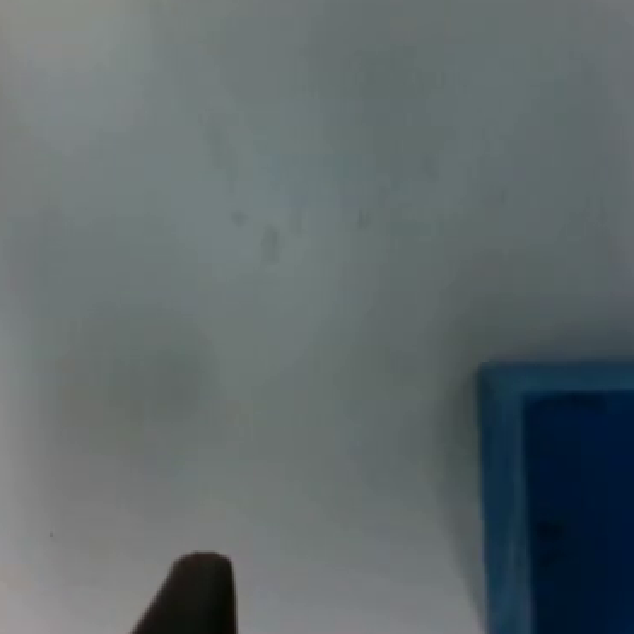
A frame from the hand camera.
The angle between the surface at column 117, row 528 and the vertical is 90°.
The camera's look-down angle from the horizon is 84°.
